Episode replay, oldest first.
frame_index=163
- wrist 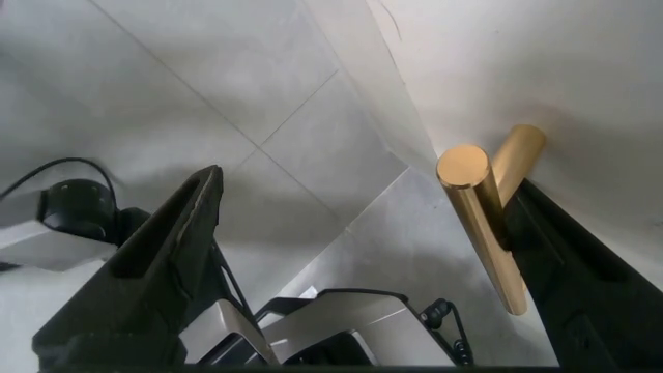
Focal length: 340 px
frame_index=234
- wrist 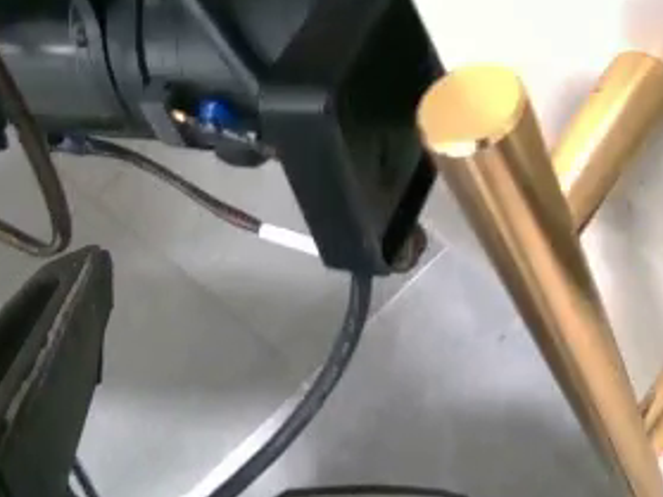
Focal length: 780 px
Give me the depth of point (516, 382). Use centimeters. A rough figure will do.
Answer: 82
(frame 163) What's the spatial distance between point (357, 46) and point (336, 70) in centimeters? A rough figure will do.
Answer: 14
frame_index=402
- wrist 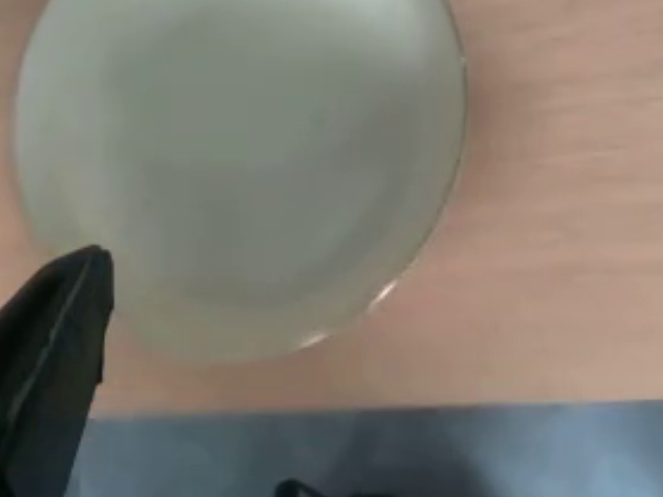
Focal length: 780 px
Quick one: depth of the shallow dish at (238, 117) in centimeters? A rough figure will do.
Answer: 26
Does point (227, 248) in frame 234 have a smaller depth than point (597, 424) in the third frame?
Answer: Yes.
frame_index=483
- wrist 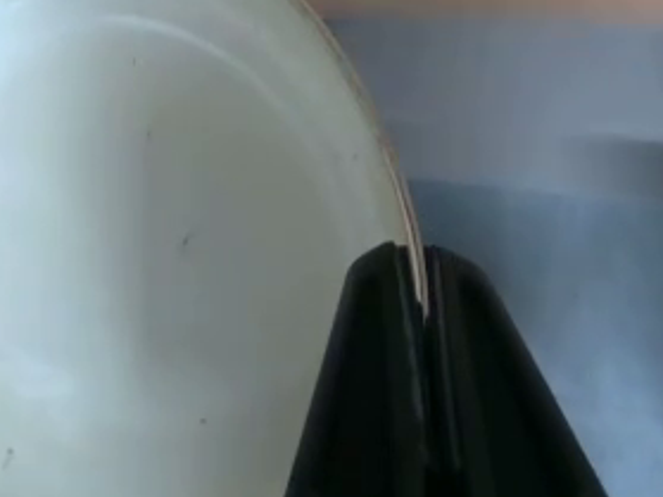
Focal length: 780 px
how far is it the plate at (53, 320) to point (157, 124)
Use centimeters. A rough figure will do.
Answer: 5
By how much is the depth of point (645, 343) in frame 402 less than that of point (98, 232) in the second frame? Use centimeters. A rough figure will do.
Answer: 44
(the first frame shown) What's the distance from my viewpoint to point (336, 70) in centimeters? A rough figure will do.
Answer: 52
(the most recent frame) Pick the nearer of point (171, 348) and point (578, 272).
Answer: point (171, 348)
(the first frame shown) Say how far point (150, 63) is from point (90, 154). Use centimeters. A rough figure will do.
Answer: 15
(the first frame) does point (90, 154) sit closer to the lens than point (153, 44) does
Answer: No.
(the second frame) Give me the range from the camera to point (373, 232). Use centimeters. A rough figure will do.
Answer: 22
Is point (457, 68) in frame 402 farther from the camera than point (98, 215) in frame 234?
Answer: No.
